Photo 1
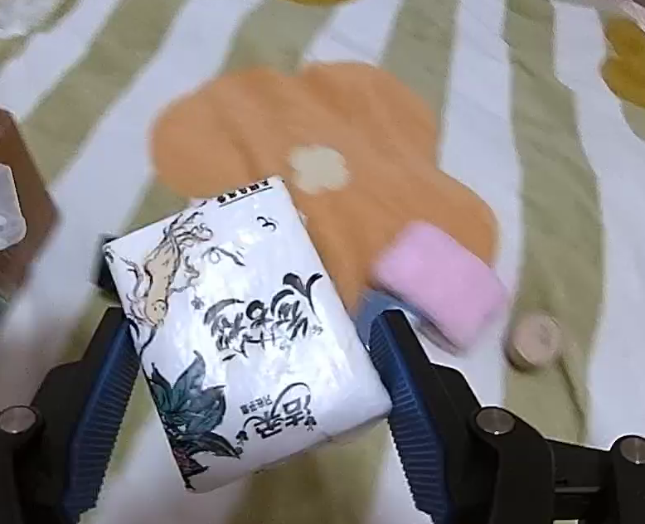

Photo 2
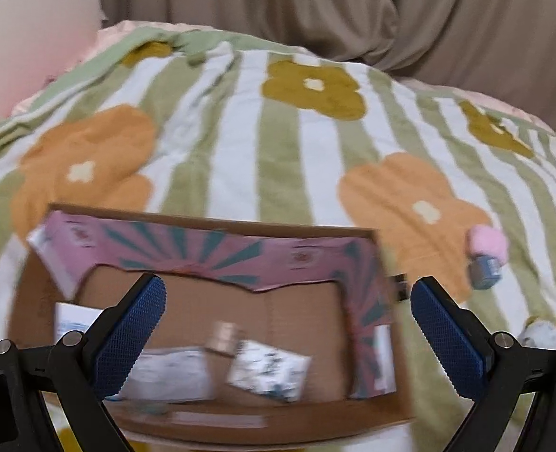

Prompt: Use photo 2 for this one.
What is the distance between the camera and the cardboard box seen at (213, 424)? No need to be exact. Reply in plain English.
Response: Roughly 7 inches.

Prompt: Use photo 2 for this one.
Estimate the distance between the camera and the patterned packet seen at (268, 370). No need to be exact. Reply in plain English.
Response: It's about 9 inches away.

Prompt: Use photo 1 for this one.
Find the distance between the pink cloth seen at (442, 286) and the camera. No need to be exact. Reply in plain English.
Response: The depth is 12 inches.

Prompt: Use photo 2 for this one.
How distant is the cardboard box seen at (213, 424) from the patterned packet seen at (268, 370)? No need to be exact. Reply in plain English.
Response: ~3 inches

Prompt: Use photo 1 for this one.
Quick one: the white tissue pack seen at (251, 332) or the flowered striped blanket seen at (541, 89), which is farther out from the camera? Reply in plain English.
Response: Farther: the flowered striped blanket

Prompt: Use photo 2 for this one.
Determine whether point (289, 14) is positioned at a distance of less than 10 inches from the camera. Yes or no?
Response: no

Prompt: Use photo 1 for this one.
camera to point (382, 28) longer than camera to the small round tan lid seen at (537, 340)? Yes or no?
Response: yes

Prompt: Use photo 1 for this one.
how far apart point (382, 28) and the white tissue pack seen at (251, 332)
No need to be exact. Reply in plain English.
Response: About 19 inches, straight-line.

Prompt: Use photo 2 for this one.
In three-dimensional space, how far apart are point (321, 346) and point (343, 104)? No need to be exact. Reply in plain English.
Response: About 20 inches apart.

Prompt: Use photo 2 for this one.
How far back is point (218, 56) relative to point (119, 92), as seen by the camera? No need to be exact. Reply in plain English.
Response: Roughly 8 inches farther from the camera.

